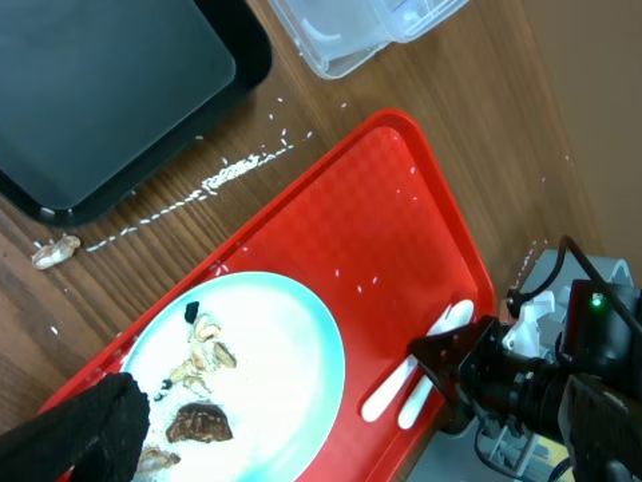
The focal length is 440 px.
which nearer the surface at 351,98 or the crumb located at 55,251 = The crumb located at 55,251
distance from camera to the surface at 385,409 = 439 mm
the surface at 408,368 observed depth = 447 mm
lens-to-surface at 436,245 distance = 469 mm
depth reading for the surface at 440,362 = 391 mm
